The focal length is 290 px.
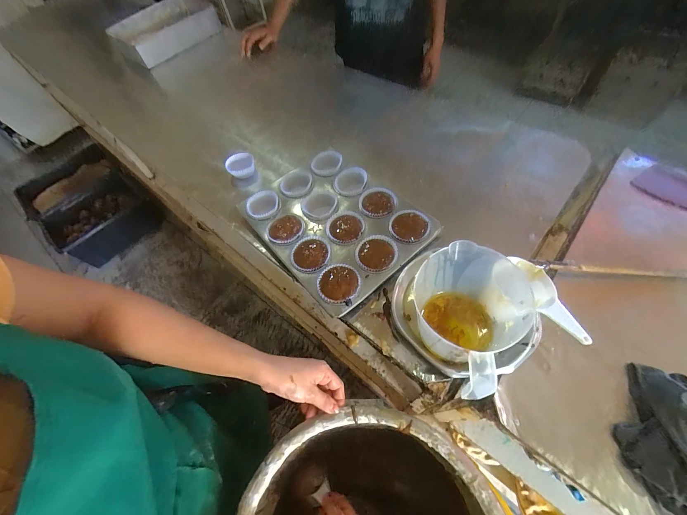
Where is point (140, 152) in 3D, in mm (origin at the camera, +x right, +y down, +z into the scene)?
(-768, -395, 1089)

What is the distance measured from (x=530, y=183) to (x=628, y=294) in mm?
249

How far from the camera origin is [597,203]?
0.517m

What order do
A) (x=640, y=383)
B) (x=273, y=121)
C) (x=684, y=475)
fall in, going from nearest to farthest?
(x=684, y=475)
(x=640, y=383)
(x=273, y=121)

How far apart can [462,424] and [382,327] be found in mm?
315

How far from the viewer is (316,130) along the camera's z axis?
1088 millimetres

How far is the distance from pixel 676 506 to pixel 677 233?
0.412 metres

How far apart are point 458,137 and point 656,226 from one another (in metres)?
0.391

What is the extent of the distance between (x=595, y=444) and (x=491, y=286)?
0.226 metres

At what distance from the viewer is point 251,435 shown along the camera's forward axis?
1.738 feet

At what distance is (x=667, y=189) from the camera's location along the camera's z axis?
21.08 inches

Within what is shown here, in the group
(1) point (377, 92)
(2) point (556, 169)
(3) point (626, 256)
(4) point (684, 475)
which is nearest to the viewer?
(4) point (684, 475)

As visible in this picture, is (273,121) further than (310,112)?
Yes

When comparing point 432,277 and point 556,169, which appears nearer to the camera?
point 432,277

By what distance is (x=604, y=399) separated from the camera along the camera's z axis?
1.232 feet

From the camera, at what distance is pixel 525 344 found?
15.60 inches

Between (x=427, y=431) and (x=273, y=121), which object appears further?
(x=273, y=121)

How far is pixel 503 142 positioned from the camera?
63.0 cm

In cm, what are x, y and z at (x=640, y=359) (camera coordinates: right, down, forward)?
(40.9, 14.0, 39.7)

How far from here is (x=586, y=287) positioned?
17.79 inches

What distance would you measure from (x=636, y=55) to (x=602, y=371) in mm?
2276

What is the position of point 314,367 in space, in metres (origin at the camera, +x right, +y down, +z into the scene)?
(-0.041, 0.156, 0.410)

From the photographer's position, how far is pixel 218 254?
165.8 centimetres
